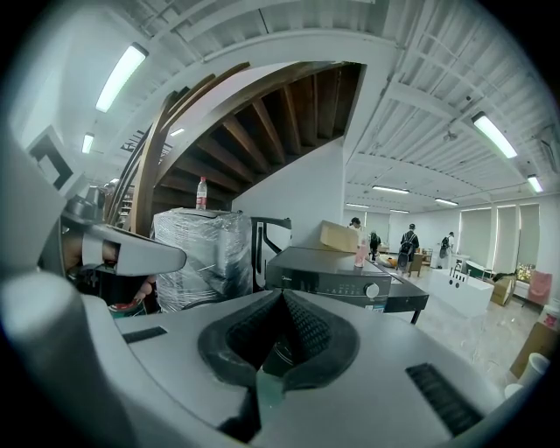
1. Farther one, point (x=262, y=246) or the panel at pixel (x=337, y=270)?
Point (x=262, y=246) is the farther one.
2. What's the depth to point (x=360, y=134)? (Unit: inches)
The depth is 58.3 inches.
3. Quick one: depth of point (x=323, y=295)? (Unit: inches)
Looks like 20.7 inches.
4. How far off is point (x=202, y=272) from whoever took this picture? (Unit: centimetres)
67.2 centimetres from the camera.
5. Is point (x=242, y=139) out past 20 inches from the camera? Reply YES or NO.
YES
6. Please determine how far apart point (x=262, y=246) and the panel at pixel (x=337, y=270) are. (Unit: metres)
About 1.034 metres, straight-line.
